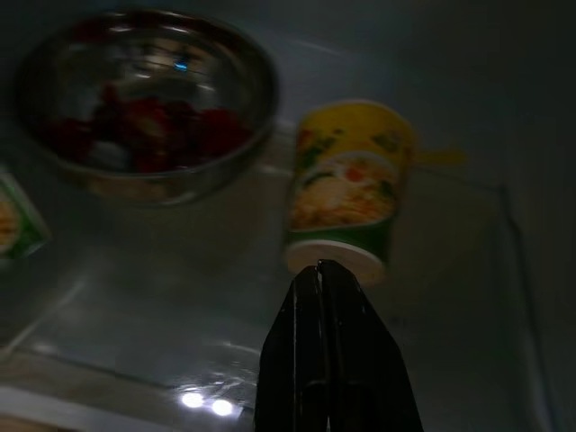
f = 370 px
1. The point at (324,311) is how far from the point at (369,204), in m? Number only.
0.122
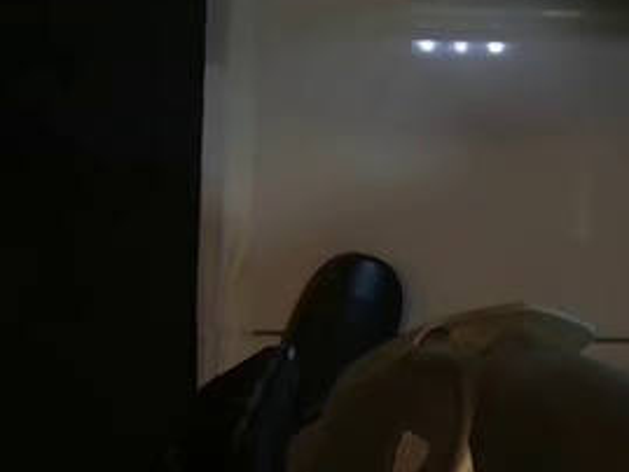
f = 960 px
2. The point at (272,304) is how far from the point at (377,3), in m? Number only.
0.207
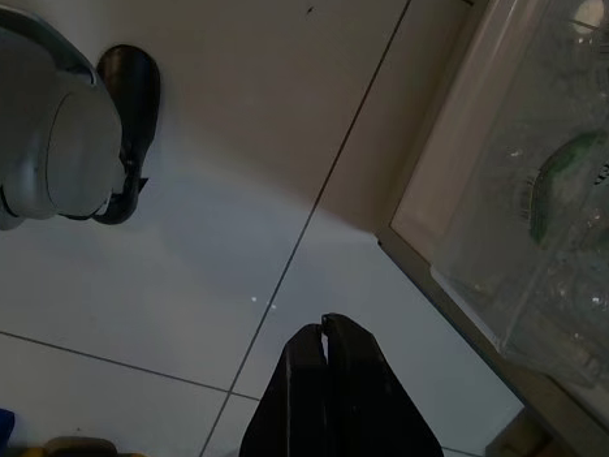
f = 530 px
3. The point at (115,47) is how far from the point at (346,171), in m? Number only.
0.295
